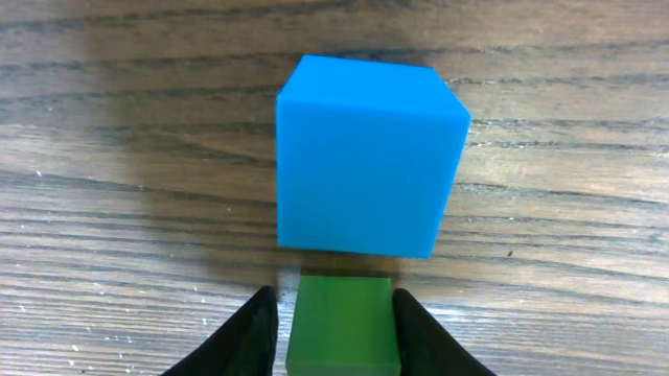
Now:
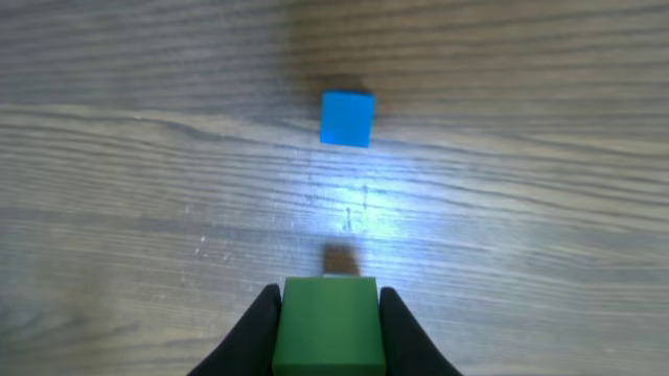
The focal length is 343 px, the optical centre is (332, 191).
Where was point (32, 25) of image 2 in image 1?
out of view
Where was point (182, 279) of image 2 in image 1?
out of view
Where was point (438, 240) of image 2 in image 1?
[532, 349]
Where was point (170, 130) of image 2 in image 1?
out of view
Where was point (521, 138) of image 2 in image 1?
out of view
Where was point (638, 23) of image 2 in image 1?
out of view
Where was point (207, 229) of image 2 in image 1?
[79, 334]
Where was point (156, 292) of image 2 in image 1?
out of view
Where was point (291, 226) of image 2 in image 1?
hidden
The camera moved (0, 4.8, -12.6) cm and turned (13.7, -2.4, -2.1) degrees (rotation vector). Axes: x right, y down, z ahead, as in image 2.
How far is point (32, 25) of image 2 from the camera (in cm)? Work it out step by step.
Match in image 1: out of view, so can't triangulate
Depth by eye ≈ 20.5 cm
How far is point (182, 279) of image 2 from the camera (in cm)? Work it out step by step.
Match in image 1: out of view, so can't triangulate
Depth by eye ≈ 24.7 cm
